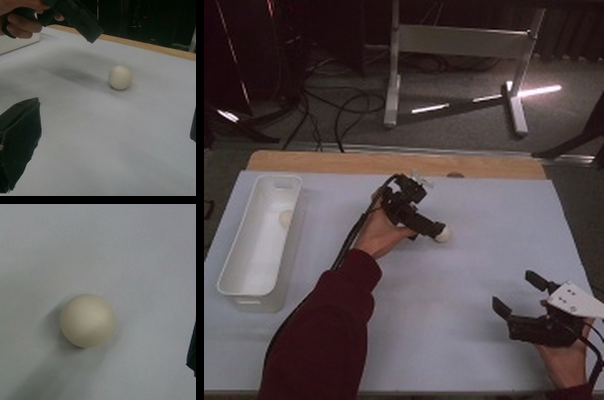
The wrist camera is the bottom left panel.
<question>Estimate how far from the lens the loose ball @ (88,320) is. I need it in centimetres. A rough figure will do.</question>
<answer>16 centimeters.</answer>
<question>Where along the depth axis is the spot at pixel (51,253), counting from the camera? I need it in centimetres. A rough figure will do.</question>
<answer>22 centimeters.</answer>
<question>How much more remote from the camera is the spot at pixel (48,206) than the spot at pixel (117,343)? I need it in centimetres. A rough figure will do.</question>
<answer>5 centimeters.</answer>
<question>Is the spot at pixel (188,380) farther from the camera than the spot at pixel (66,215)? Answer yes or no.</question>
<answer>No.</answer>
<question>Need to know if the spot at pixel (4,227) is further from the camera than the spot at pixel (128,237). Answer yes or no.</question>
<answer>No.</answer>
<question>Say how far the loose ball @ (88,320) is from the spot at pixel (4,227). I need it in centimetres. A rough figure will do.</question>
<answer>14 centimeters.</answer>
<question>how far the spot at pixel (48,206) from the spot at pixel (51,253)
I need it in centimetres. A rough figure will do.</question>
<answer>6 centimeters.</answer>
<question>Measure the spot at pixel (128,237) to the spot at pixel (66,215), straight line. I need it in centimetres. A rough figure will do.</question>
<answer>7 centimeters.</answer>
